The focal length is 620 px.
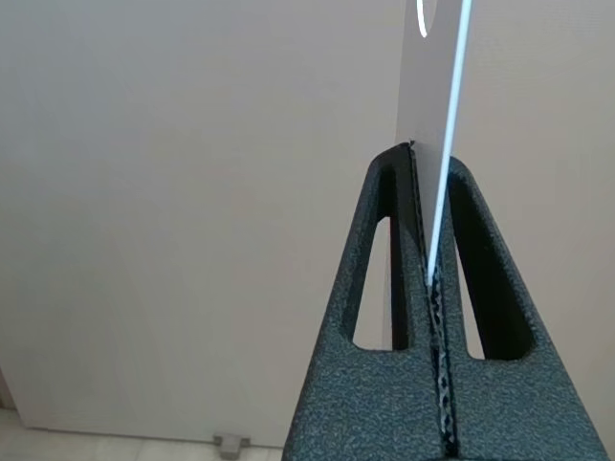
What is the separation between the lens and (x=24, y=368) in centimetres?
89.0

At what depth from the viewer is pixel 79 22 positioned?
574 millimetres

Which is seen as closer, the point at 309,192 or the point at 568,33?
the point at 568,33

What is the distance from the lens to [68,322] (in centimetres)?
82.1

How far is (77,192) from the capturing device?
69.4 cm

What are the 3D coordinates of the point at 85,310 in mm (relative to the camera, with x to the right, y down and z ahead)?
(-281, 101, 801)

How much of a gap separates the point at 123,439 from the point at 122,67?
59.8 centimetres

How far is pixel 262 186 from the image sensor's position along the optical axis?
649 mm

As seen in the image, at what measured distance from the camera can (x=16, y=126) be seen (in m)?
0.655

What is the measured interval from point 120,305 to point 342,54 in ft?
1.438

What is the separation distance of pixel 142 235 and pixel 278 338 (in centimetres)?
21.0

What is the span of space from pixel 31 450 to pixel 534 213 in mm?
798

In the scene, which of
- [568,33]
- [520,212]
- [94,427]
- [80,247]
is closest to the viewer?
[568,33]

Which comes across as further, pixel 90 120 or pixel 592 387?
pixel 592 387

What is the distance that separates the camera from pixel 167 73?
590 mm

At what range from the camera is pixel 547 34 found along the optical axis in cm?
50.6

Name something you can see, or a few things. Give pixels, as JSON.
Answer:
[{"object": "sign", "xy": [431, 91]}]

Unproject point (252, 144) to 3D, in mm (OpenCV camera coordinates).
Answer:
(-56, -86, 621)
